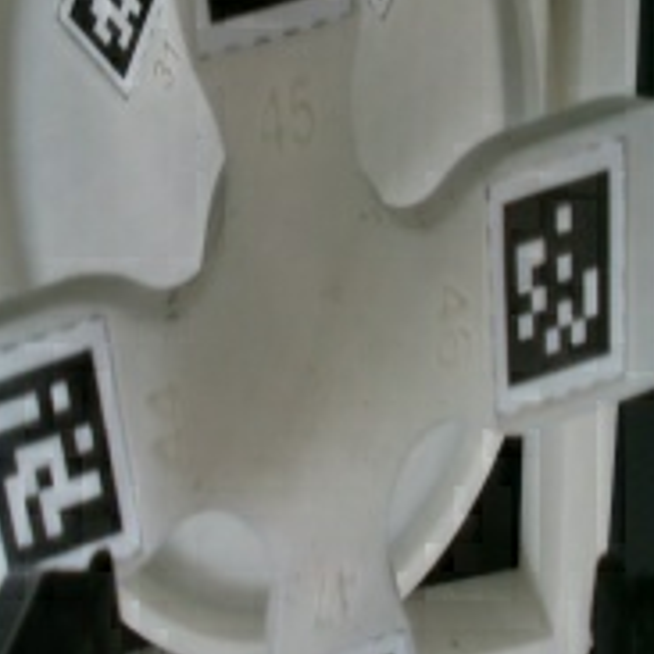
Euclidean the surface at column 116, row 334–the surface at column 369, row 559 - 0.052 m.
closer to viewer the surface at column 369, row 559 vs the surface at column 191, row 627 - The surface at column 369, row 559.
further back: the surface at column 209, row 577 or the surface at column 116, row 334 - The surface at column 209, row 577.
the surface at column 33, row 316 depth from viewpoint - 0.091 m.
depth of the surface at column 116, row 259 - 0.198 m.
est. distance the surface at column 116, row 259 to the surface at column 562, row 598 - 0.184 m.
